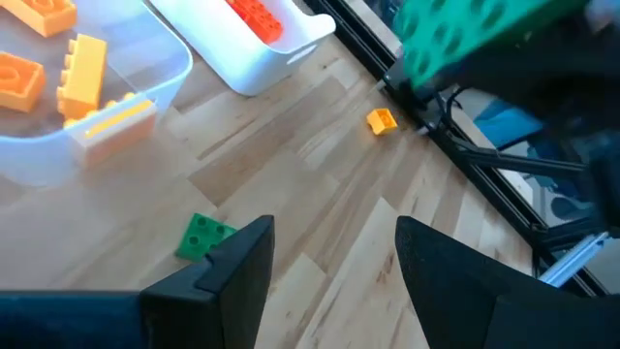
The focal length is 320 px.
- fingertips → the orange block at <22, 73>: 26.8 cm
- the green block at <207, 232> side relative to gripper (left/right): left
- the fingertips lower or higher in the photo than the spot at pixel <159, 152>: lower
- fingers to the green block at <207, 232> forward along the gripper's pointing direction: 12.7 cm
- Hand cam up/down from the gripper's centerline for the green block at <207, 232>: down
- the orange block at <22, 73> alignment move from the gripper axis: left: 22.2 cm, up: 4.9 cm
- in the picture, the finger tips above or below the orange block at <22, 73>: below
